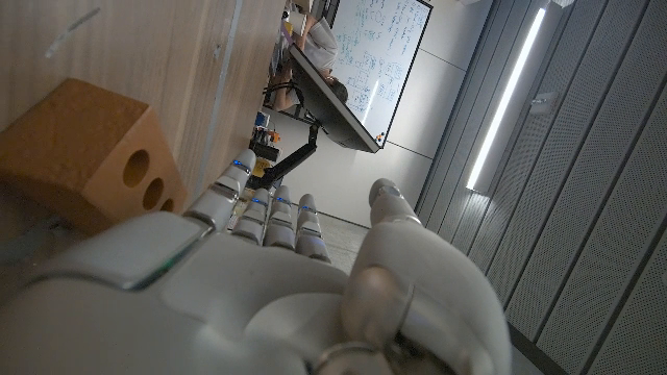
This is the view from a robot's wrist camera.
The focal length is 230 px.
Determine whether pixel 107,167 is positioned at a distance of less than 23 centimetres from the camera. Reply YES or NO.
YES
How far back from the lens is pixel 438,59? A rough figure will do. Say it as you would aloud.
two hundred twenty-one centimetres
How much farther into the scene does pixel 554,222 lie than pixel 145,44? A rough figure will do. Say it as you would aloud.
one hundred ten centimetres
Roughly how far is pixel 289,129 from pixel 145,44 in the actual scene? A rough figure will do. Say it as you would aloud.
two hundred three centimetres
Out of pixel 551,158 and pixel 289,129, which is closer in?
pixel 551,158
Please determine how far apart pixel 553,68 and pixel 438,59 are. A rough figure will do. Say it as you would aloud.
ninety-four centimetres
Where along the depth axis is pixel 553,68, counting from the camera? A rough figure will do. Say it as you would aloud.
one hundred forty-eight centimetres
